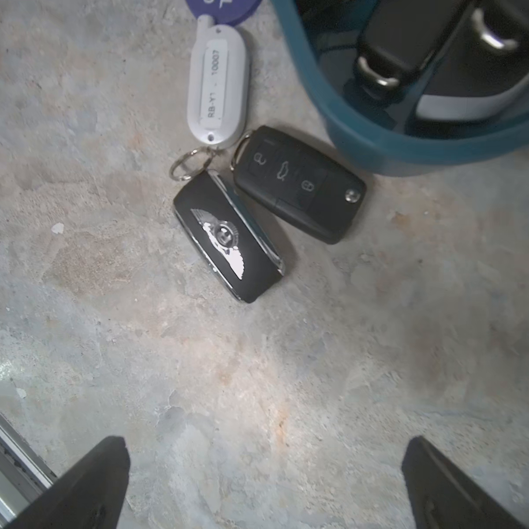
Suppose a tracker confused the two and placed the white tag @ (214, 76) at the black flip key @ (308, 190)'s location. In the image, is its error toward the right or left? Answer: Right.
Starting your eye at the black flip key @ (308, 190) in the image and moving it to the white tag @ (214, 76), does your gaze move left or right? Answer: Left.
